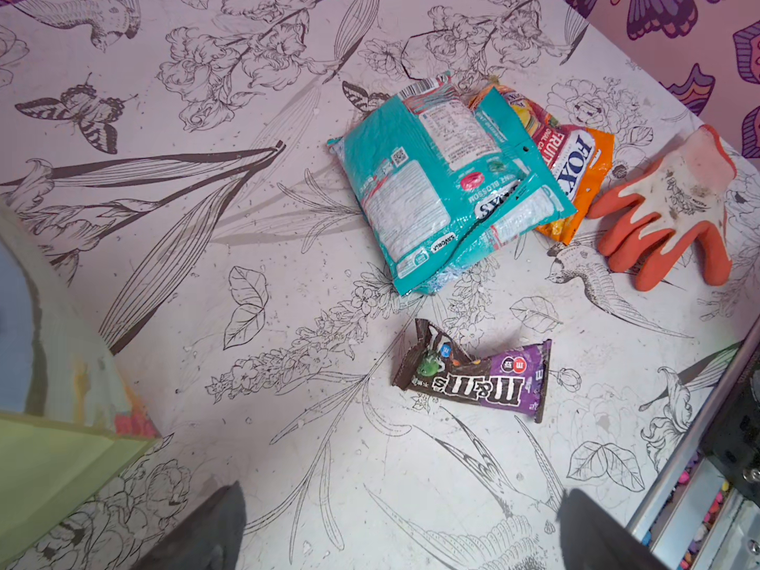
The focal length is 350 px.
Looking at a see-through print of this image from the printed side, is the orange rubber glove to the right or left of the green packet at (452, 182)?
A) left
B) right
B
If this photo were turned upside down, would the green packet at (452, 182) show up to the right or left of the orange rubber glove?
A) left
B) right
B
